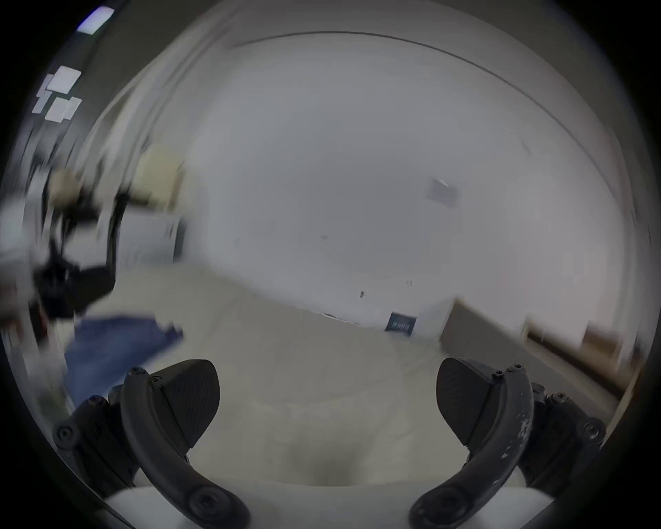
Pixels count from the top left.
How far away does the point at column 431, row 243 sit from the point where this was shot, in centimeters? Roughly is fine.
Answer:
The point at column 431, row 243 sits about 113 cm away.
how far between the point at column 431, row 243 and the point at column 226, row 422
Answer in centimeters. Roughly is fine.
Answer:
Straight line: 130 cm.
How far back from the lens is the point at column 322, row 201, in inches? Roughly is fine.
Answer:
Close to 48 in.
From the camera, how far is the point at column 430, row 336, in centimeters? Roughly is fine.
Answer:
That's 114 cm.
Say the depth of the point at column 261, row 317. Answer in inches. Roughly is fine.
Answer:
Depth: 35 in.
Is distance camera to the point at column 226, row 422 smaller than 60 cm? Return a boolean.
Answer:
True
